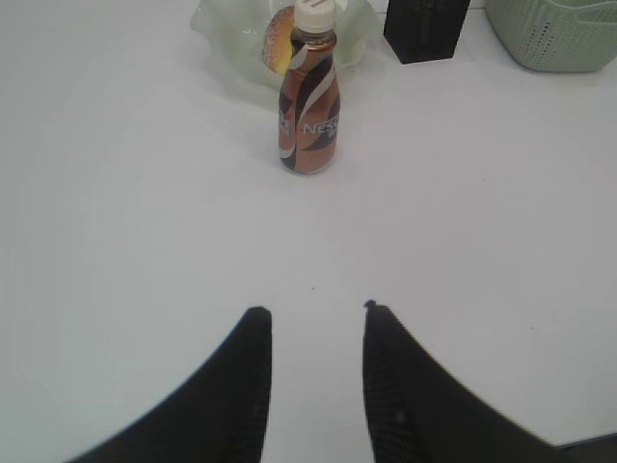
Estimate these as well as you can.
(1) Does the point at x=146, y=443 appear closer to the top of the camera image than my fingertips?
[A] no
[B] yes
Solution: A
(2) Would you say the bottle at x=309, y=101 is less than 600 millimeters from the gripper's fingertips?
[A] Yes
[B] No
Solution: A
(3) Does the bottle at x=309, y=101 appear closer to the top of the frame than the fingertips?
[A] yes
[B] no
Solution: A
